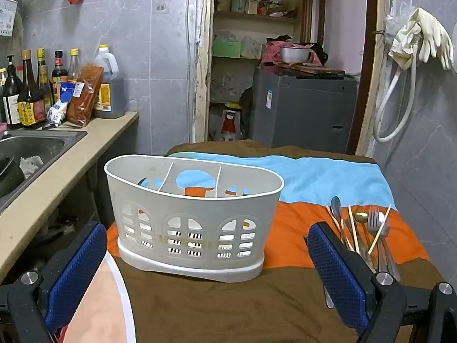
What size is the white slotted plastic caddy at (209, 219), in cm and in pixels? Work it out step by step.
Actual span ~ 17.4 cm
Edges: (111, 205), (270, 229)
Span in the image = sqrt((270 - 111)**2 + (229 - 205)**2) = 161 px
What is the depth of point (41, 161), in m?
0.69
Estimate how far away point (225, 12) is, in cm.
186.4
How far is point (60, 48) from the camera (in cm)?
80.5
